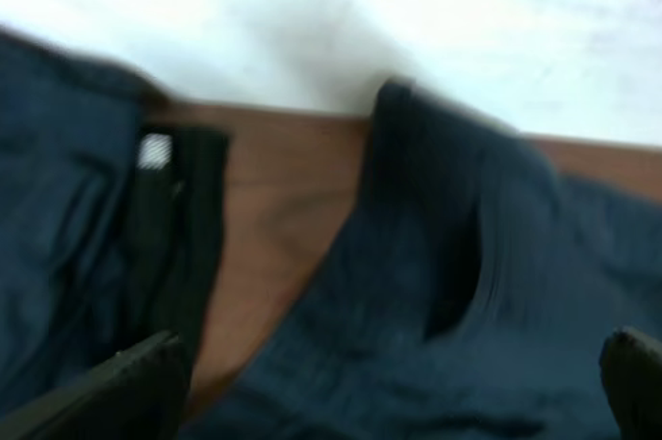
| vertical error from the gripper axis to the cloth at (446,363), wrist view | 0.16m down. |
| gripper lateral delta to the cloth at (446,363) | 0.03m right. |
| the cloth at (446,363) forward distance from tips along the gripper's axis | 0.14m. |
